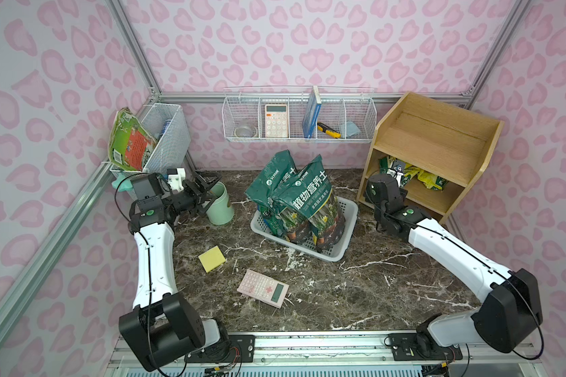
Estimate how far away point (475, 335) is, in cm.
50.4
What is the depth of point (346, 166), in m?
1.25
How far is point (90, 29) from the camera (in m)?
0.67
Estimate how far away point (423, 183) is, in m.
0.92
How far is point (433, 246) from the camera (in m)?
0.52
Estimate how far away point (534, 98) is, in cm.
74.7
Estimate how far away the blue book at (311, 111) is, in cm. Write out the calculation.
Edges: (306, 137), (316, 85)
True size ≈ 18.5 cm
Size in the image = √((316 - 306)² + (137 - 85)²) = 53 px
Focal length ≈ 250 px
Depth = focal length × true size / size in the image = 250 × 18.5 / 53 = 87.3 cm
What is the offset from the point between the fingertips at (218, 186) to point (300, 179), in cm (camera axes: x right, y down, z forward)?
25.1, -2.5, 7.4
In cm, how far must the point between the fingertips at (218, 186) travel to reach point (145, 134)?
30.9
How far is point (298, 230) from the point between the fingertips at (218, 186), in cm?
31.2
